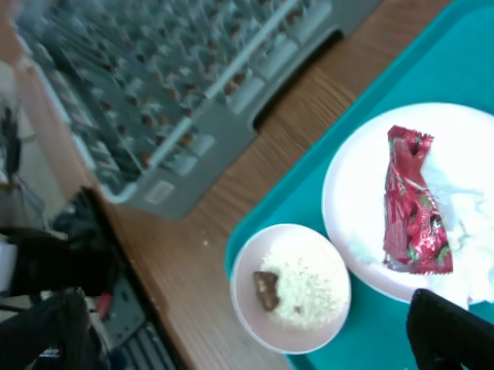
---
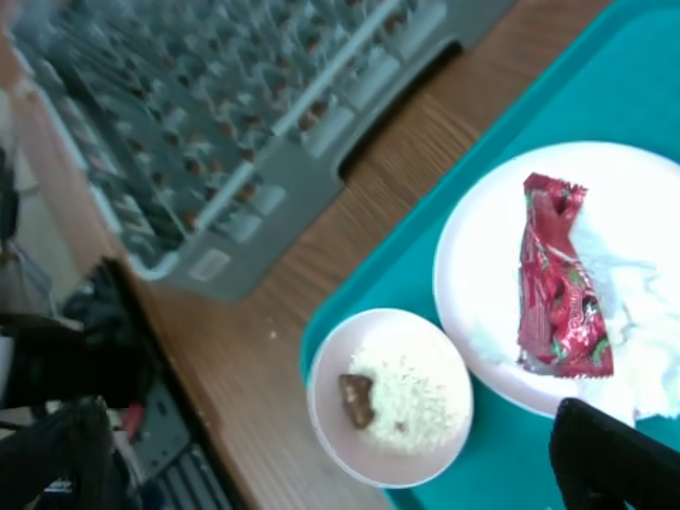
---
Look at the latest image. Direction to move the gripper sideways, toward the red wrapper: right.
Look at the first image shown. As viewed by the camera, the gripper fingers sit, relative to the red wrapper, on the left.
